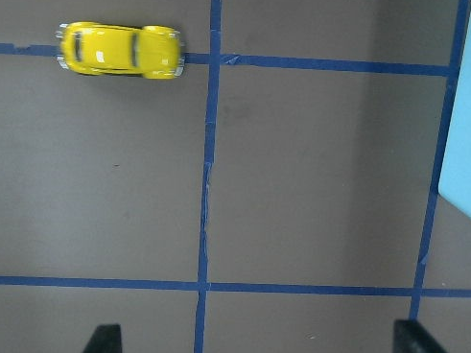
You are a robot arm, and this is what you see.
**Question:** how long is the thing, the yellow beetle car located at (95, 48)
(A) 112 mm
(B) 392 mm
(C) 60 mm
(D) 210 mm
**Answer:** A

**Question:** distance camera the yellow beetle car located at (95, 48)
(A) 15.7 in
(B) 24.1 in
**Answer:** A

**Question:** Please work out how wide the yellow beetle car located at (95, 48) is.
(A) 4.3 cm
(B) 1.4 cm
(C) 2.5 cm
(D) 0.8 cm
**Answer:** A

